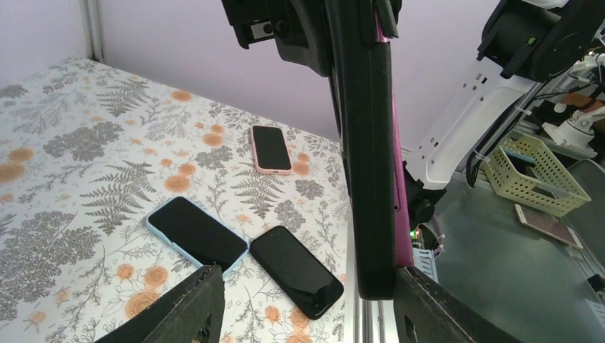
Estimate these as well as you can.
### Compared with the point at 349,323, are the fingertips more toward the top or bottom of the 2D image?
Top.

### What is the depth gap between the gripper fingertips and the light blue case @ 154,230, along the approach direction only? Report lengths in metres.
Roughly 0.297 metres.

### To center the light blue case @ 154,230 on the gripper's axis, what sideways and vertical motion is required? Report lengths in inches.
Left 8.9 inches / down 7.8 inches.

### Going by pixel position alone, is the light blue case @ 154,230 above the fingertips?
Yes.

